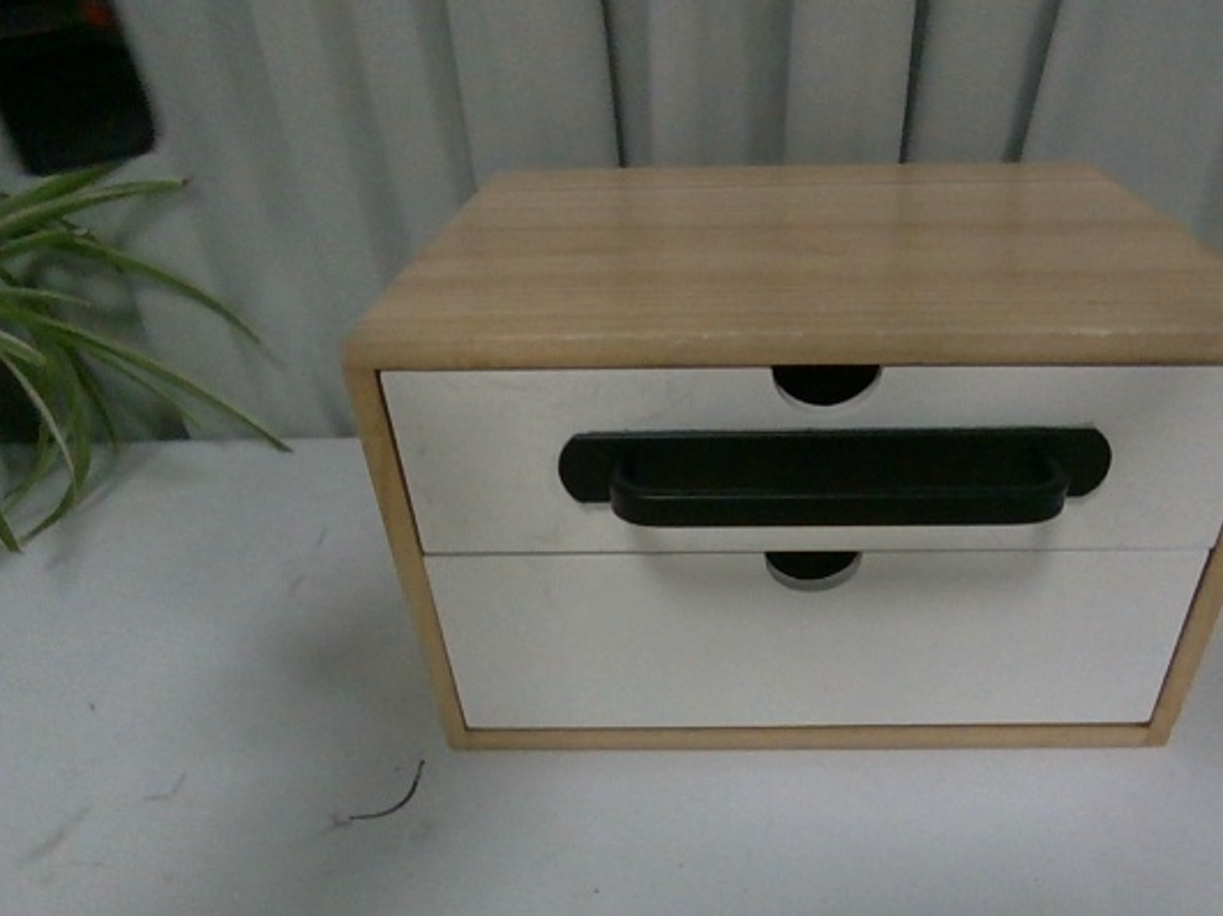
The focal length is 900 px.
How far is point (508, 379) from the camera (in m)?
0.32
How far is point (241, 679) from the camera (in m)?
0.52
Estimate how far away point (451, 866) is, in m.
0.39
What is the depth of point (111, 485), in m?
0.65
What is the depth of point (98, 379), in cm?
64.5
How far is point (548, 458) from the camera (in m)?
0.34
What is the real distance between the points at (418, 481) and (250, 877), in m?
0.21
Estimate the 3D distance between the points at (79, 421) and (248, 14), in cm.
30.1
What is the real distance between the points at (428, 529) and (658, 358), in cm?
11.9
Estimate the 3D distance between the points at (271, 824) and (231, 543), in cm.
24.3
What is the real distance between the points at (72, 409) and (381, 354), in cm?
45.1
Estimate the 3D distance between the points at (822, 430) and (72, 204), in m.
0.53
